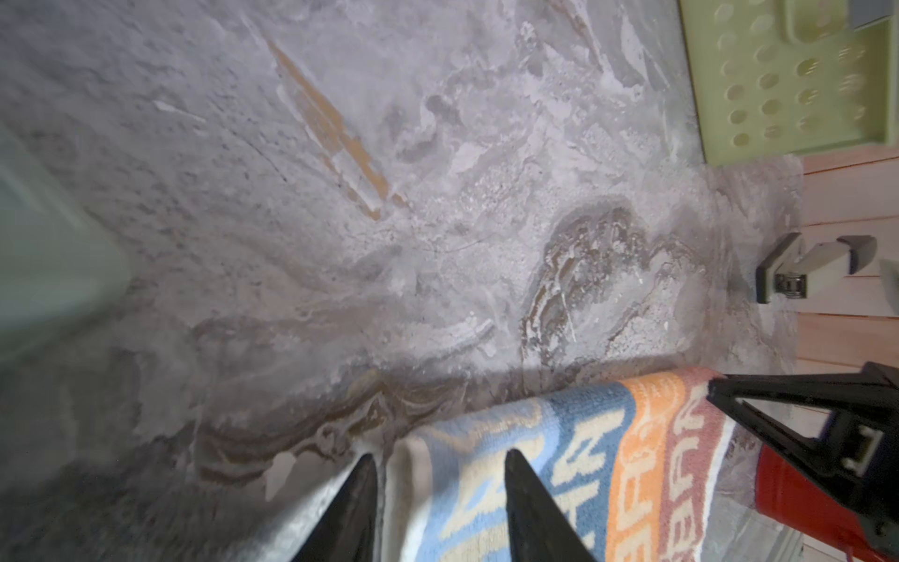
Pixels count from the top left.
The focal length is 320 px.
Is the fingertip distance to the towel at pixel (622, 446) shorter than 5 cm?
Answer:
no
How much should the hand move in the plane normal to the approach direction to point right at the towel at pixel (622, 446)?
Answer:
9.9 cm right, then 5.8 cm down
